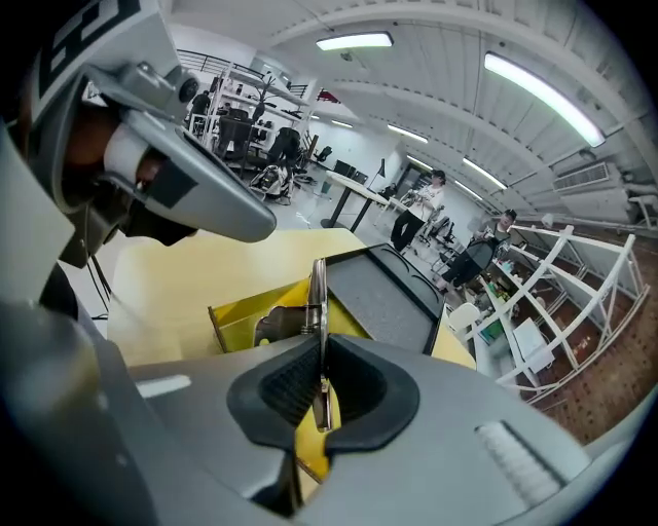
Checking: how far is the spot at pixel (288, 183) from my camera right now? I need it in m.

Somewhere near 9.115 meters.

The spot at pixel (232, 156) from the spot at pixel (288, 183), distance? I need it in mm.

Roughly 4456 millimeters.

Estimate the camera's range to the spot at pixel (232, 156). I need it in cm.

The depth is 836.4 centimeters.

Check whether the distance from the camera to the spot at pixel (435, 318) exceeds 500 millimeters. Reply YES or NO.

YES

